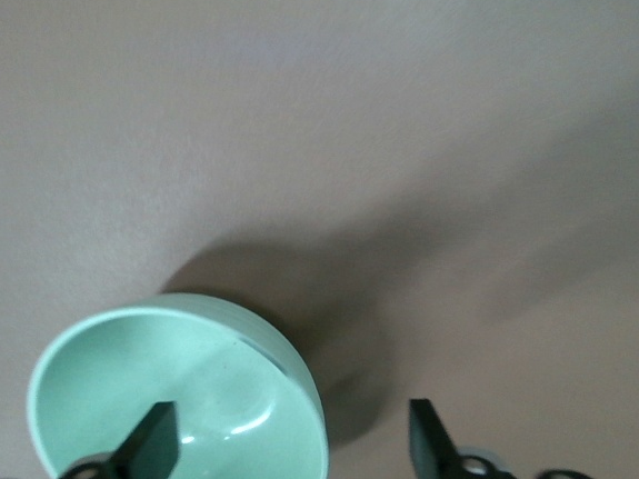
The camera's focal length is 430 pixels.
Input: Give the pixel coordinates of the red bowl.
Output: not visible
Input: Give a pixel on a bowl, and its distance along the optical axis in millimeters.
Output: 188,393, 225 millimetres
Input: What's the distance between the surface at 428,335 and the surface at 629,408 in millimeters?
Output: 111
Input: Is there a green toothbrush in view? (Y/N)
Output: N
